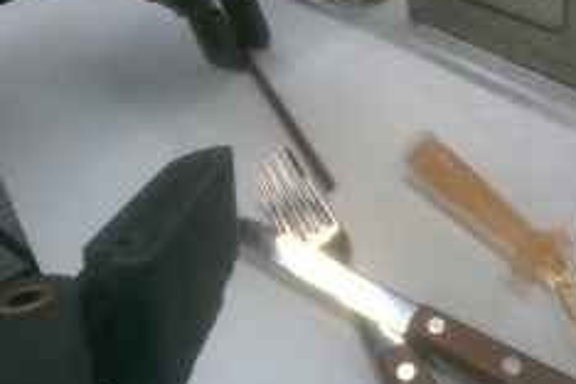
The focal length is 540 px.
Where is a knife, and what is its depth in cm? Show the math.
Pixel: (434, 333)
Endpoints: (445, 360), (464, 323)
Size in pixels = sqrt((464 - 445)**2 + (360 - 323)**2) = 42 px
Physical size ~ 1.4 cm
Distance from the camera = focal length * physical size / size in pixels = 540 * 1.4 / 42 = 18.0 cm
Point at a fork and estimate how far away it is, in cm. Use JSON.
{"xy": [304, 220], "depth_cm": 24.3}
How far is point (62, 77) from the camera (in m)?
0.37
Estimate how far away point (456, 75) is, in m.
0.30
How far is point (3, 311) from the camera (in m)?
0.06
